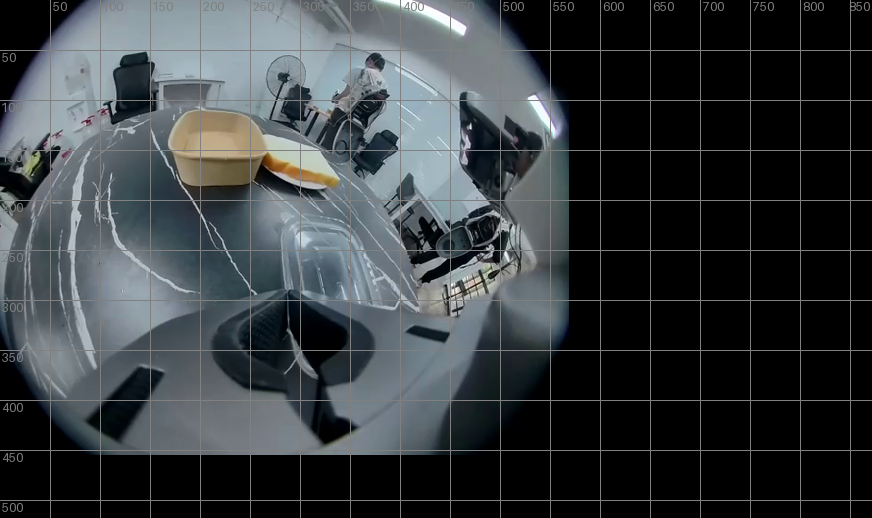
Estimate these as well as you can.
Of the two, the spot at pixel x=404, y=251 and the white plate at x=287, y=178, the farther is the spot at pixel x=404, y=251.
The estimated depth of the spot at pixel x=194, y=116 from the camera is 163 millimetres.
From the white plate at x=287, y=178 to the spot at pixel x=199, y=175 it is 114 millimetres.
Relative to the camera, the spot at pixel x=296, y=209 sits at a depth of 176 millimetres.
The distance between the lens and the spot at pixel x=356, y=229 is 207 millimetres.
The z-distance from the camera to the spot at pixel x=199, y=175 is 123 millimetres.
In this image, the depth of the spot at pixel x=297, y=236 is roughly 153 millimetres.
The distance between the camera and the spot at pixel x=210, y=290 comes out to 93 millimetres.
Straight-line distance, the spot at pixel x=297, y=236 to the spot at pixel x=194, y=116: 259 millimetres.
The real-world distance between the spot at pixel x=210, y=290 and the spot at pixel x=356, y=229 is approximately 218 millimetres.
